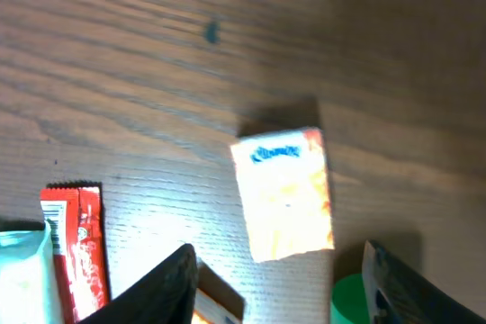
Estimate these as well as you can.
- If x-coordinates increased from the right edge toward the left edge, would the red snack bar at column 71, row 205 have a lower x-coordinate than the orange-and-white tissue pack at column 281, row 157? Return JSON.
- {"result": "no"}
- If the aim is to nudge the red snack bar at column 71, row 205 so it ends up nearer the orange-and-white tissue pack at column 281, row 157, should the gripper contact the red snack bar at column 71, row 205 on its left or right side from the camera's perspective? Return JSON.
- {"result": "left"}
